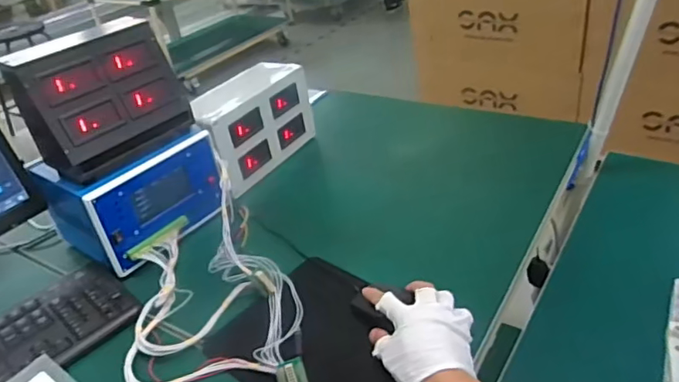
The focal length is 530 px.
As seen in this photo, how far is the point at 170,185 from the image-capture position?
798mm

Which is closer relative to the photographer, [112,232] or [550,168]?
[112,232]

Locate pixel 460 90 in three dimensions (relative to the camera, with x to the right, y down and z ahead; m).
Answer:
(0.495, -0.412, 2.162)

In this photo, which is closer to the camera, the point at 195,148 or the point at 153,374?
the point at 153,374

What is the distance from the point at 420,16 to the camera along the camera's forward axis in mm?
2101

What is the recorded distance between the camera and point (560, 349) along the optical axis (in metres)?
0.736

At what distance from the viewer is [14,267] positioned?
0.964 metres

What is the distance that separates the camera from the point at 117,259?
0.758 metres

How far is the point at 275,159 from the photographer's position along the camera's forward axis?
97.1 cm

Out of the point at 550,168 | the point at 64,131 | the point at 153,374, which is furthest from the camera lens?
the point at 550,168

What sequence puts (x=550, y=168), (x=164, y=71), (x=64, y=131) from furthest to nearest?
(x=550, y=168), (x=164, y=71), (x=64, y=131)

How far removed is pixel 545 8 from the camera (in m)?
1.800

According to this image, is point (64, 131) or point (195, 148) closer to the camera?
point (64, 131)

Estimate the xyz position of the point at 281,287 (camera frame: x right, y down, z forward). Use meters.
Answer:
(-0.077, 0.128, 0.716)

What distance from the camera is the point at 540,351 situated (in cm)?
75.2

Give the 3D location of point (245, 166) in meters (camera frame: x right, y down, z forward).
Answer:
(-0.159, -0.041, 0.911)

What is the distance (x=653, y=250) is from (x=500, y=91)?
1.209 metres

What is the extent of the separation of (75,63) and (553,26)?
1.598 m

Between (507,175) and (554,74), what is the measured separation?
3.155 ft

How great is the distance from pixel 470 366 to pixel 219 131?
1.681 ft

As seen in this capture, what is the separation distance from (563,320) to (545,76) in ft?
4.495

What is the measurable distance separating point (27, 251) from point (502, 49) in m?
1.689

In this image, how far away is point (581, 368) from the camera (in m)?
0.714
